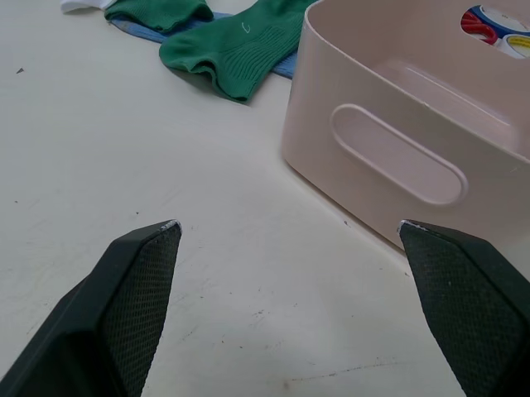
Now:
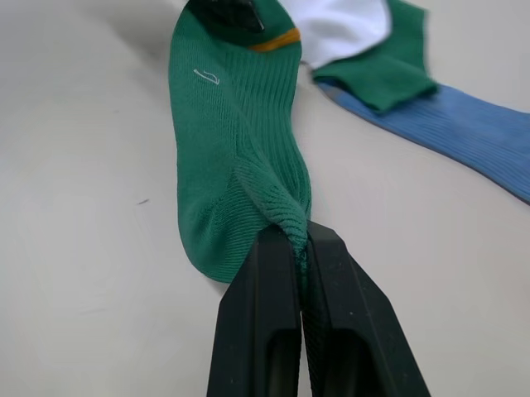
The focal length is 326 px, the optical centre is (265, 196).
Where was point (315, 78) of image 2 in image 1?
[107, 17]
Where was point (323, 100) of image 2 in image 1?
[116, 32]
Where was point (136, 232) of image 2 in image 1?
out of view
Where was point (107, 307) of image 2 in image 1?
out of view
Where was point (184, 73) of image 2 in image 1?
out of view
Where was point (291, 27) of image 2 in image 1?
out of view
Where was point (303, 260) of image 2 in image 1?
on the gripper
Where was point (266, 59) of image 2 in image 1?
out of view
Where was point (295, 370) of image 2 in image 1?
on the gripper
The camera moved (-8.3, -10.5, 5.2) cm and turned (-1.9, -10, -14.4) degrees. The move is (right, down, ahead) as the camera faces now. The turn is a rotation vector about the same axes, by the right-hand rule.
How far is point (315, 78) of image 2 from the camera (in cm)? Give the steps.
Match in image 1: (107, 17)
Lens distortion: small
Corrected for the turn = (107, 17) rotated by (1.9, 10, 14.4) degrees = (217, -13)
Parallax in x = 217 - 315 = -98 px
Pixels from centre = 217 - 265 = -48 px
Depth = (focal length · move right - pixels from centre · move ahead) / parallax = (326 · (-8.3) - (-48) · 5.2) / (-98) = (-2705.8 - (-249.6)) / (-98) = -2456.2 / (-98) = 25.1 cm
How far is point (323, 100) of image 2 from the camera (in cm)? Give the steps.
Match in image 1: (116, 32)
Lens distortion: small
Corrected for the turn = (116, 32) rotated by (1.9, 10, 14.4) degrees = (222, 3)
Parallax in x = 222 - 323 = -101 px
Pixels from centre = 222 - 265 = -43 px
Depth = (focal length · move right - pixels from centre · move ahead) / parallax = (326 · (-8.3) - (-43) · 5.2) / (-101) = (-2705.8 - (-223.6)) / (-101) = -2482.2 / (-101) = 24.6 cm
